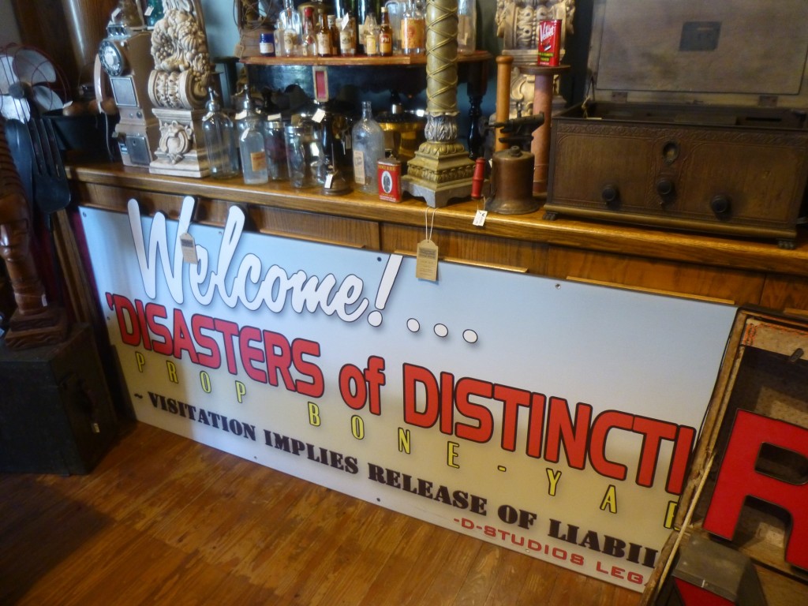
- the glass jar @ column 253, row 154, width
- 0.06 m
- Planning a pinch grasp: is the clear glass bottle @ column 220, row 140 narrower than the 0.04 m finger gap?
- no
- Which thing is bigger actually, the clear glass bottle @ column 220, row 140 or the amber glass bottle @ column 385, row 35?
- the clear glass bottle
